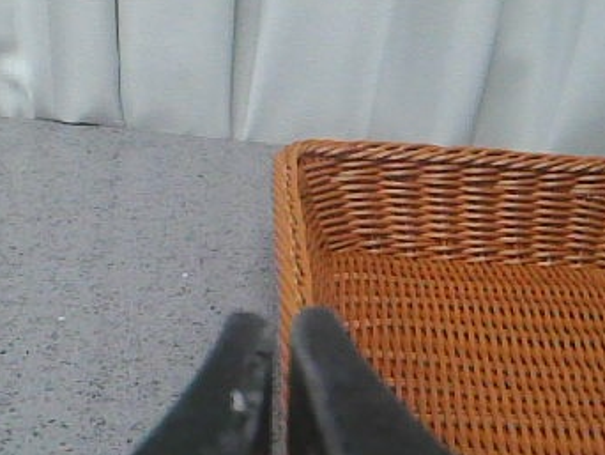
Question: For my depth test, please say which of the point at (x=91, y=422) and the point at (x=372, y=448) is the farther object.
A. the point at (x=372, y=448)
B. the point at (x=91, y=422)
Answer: B.

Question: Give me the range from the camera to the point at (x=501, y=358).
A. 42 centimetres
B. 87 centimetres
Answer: A.

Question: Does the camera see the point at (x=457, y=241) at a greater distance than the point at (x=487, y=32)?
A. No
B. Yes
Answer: A.

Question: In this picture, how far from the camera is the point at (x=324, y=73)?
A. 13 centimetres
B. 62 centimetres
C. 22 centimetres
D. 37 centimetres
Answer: B.

